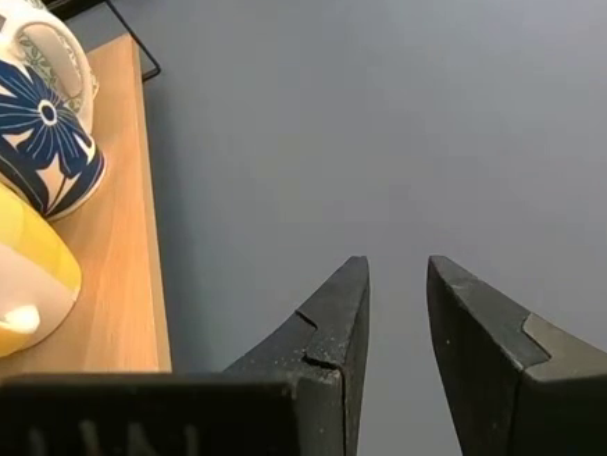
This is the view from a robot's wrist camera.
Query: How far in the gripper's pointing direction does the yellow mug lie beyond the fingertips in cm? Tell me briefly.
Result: 9.0 cm or so.
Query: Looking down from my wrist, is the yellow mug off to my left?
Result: Yes
